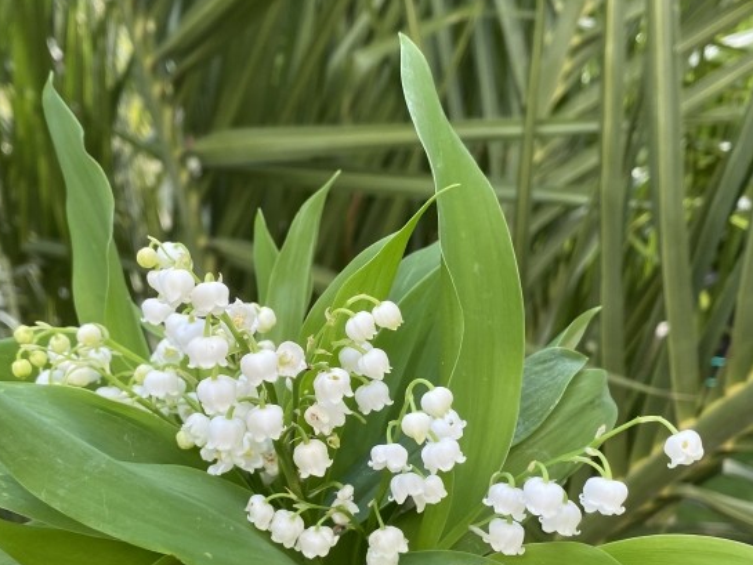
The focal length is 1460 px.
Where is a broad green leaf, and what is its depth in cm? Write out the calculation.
Pixel: (464, 300)
Edge pixels: (413, 44), (460, 533)
Apparent size = sqrt((460 - 413)^2 + (533 - 44)^2) = 491 px
Physical size: about 16.2 cm
Distance from the camera = focal length * physical size / apparent size = 1460 * 16.2 / 491 = 48.2 cm
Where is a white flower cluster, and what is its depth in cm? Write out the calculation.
Pixel: (307, 416)
Edge pixels: (24, 325), (618, 511)
Apparent size = sqrt((618 - 24)^2 + (511 - 325)^2) = 622 px
Physical size: about 21.0 cm
Distance from the camera = focal length * physical size / apparent size = 1460 * 21.0 / 622 = 49.3 cm
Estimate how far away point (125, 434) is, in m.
0.523
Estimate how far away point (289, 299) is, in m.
0.559
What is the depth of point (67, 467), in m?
0.454
